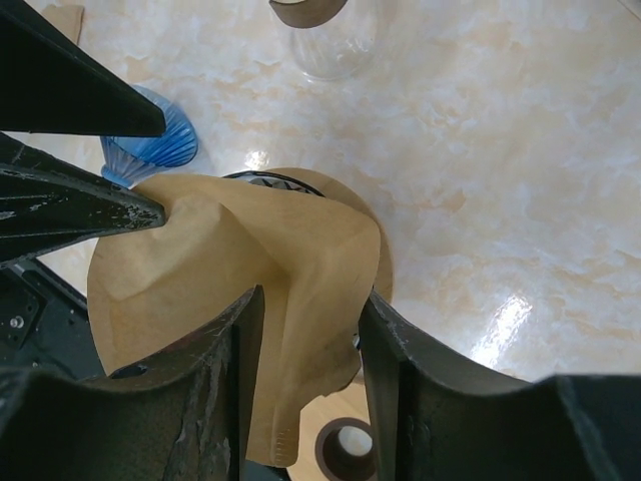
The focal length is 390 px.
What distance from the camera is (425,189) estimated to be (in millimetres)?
335

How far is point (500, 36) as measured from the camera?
0.319 metres

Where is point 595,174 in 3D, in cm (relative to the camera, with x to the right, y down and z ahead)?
(21.4, -5.4, 30.1)

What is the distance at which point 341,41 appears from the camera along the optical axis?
354 millimetres

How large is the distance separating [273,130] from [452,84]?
6.42 inches

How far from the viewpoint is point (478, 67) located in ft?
1.062

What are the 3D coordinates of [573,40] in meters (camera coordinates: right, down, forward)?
(0.199, -0.160, 0.305)

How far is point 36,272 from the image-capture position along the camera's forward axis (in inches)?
17.59

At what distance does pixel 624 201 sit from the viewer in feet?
0.972

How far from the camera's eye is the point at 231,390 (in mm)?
92

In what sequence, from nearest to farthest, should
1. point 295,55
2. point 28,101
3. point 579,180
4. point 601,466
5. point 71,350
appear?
point 601,466
point 28,101
point 579,180
point 295,55
point 71,350

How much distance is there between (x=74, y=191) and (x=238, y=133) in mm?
267

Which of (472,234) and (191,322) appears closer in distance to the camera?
(191,322)

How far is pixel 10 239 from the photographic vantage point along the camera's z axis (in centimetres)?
13.6

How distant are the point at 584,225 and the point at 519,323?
91 mm

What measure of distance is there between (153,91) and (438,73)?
284 millimetres

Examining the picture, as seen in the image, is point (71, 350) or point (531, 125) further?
point (71, 350)

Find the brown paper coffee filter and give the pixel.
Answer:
[221,266]
